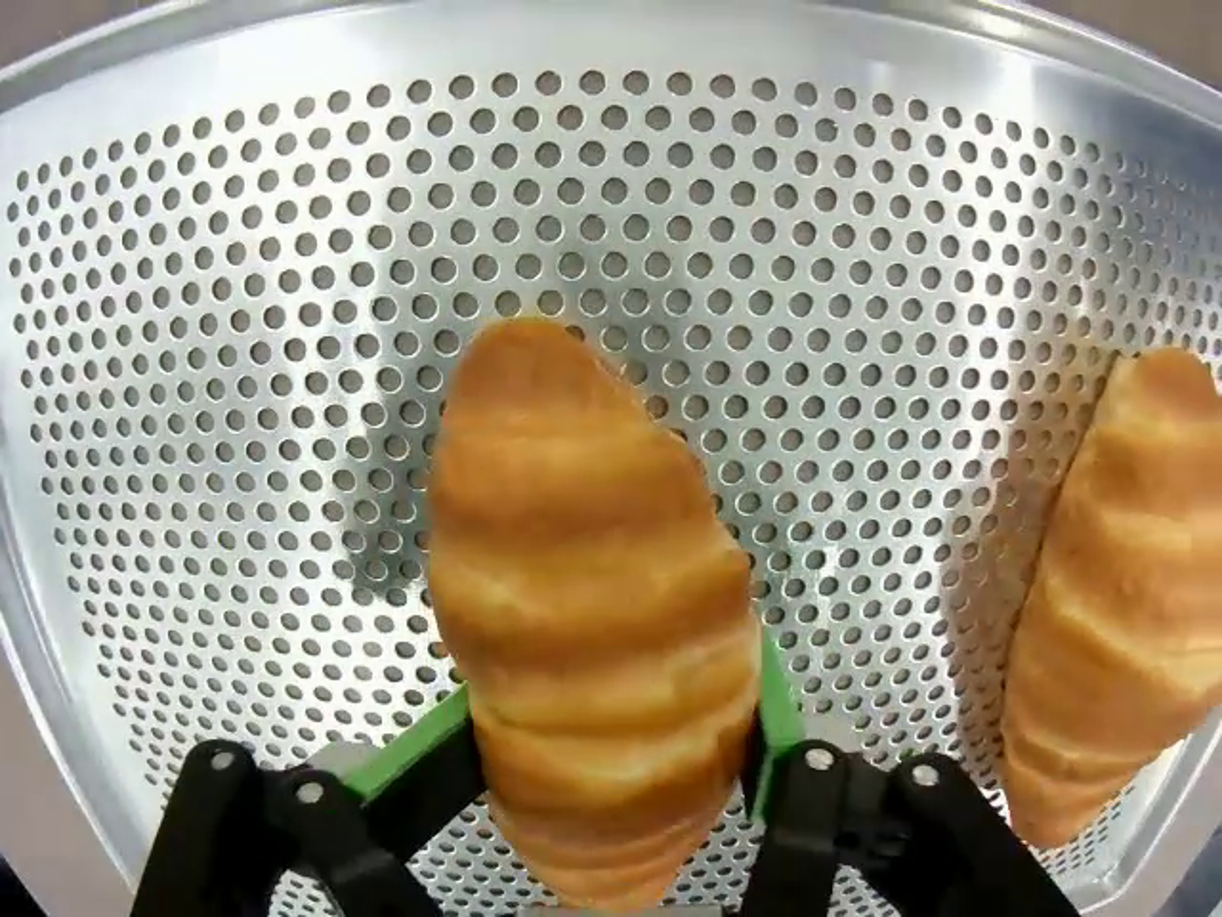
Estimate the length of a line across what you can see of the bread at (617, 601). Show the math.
Actual size ≈ 5.0 cm
Endpoints: (450, 650), (747, 564)
Size in pixels = √((747 - 450)² + (650 - 564)²) = 309 px
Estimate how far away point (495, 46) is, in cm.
11.1
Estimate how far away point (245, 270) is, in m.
0.122
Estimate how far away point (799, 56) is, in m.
0.113
